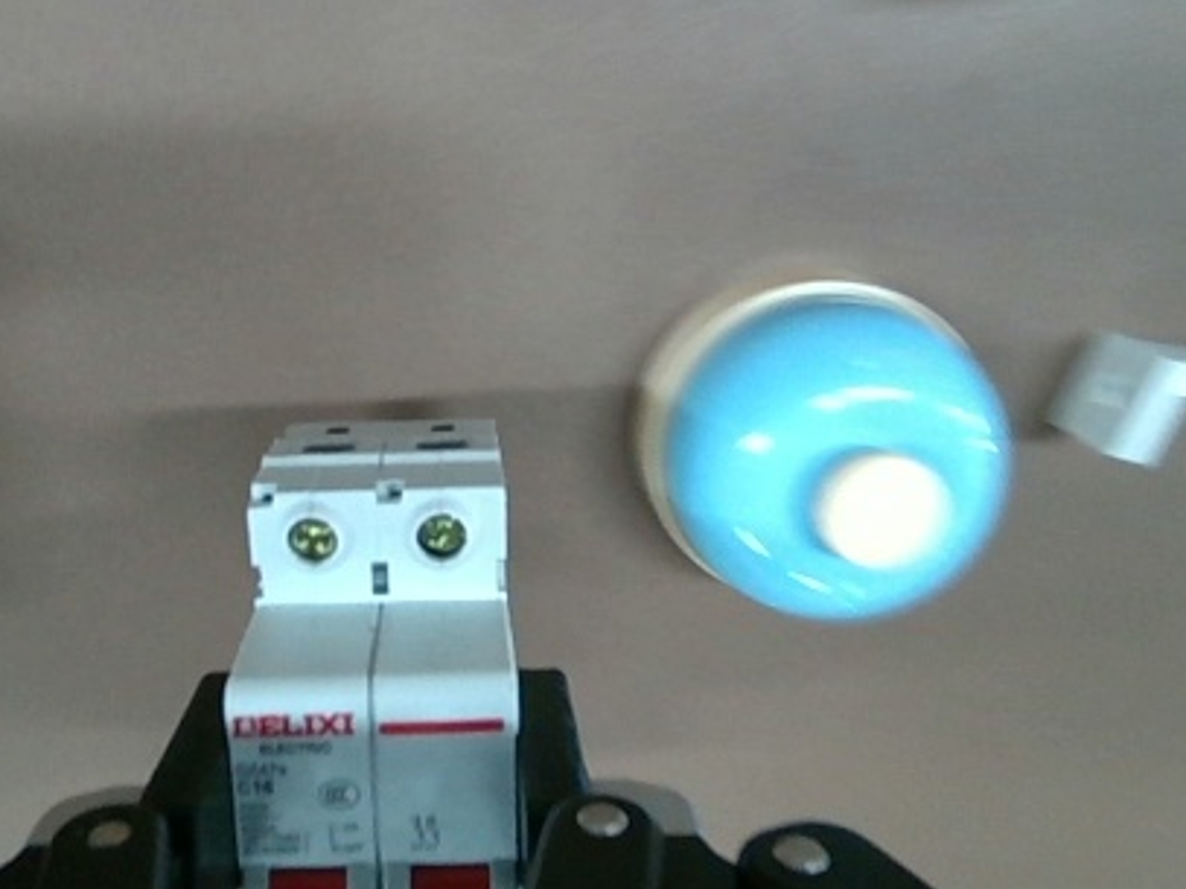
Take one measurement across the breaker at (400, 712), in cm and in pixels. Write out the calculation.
Physical size: about 3.5 cm
Endpoints: (225, 716), (517, 710)
Apparent size = sqrt((517 - 225)^2 + (716 - 710)^2) = 292 px
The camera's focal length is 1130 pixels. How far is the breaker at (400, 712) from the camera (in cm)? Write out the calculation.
Depth = focal length * physical size / apparent size = 1130 * 3.5 / 292 = 13.5 cm
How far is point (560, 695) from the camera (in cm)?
14.8
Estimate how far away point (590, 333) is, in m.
0.21
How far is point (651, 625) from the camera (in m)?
0.23
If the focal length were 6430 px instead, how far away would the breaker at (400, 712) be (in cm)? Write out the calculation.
Depth = focal length * physical size / apparent size = 6430 * 3.5 / 292 = 77.1 cm
